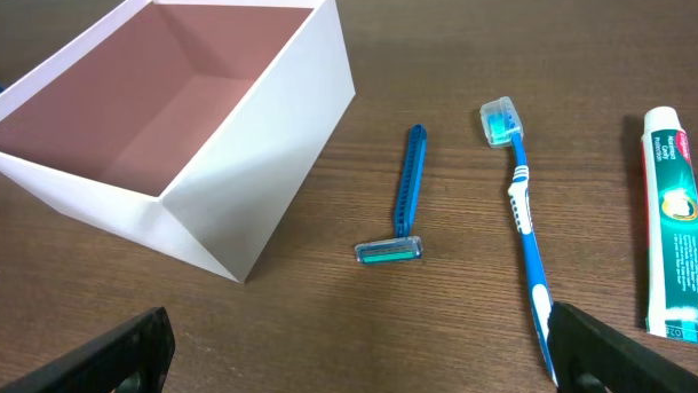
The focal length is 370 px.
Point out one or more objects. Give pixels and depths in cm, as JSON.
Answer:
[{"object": "toothbrush", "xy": [524, 217], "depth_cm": 21.5}, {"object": "toothpaste tube", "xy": [676, 232], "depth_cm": 18.7}, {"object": "blue razor", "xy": [405, 198], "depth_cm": 24.5}]

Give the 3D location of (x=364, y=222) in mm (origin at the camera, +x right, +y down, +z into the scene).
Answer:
(10, 17, 248)

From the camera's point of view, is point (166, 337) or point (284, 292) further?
point (284, 292)

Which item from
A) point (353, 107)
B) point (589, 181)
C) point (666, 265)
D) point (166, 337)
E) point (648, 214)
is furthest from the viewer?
point (353, 107)

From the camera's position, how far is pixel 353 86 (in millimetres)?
326

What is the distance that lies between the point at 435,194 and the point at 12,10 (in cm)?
84.2

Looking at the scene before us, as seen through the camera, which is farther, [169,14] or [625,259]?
[169,14]

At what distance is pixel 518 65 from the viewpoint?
0.311 metres

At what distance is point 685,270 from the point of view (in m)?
0.176

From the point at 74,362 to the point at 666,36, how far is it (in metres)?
0.418

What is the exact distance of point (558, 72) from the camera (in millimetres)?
297

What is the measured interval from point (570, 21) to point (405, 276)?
291 millimetres

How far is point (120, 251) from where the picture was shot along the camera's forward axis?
0.274 meters

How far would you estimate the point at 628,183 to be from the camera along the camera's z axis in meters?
0.227

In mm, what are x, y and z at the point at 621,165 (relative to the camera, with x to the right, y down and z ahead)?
(175, -20, 235)

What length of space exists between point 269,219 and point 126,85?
0.687 feet

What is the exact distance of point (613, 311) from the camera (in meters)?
0.187

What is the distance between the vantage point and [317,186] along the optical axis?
0.900ft
